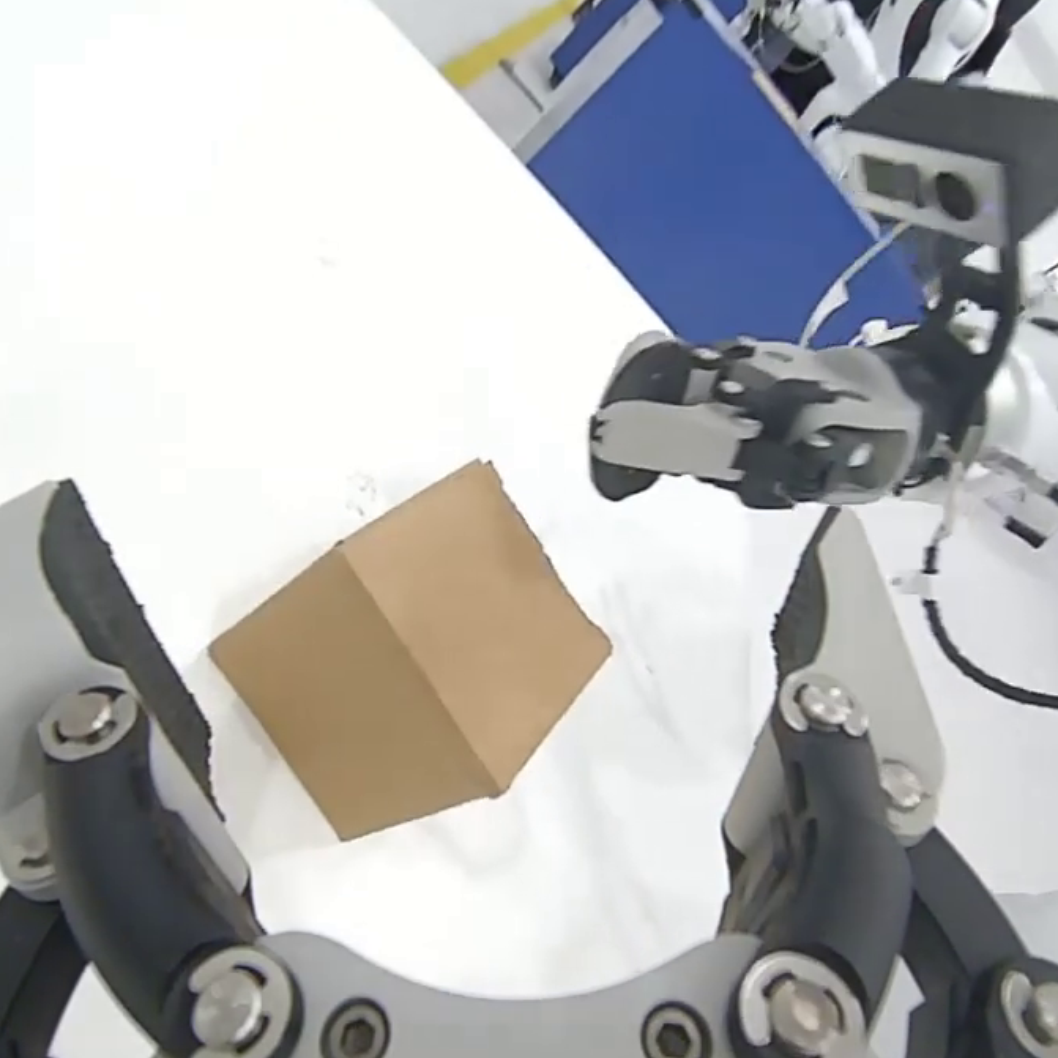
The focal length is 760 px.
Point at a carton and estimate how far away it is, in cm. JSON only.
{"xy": [413, 667], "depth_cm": 20.5}
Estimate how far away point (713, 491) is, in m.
0.586
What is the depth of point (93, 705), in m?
0.076
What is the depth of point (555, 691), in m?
0.232
